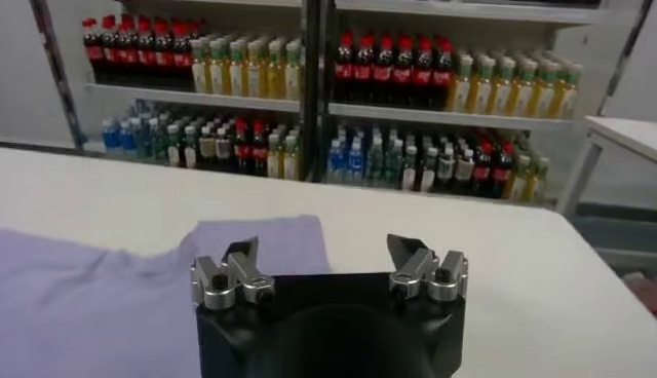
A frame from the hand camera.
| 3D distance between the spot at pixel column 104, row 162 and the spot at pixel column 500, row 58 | 1.27 meters |
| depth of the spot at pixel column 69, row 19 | 1.30 meters |
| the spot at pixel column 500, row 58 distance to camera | 1.23 meters |
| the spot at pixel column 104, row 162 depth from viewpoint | 0.58 meters |
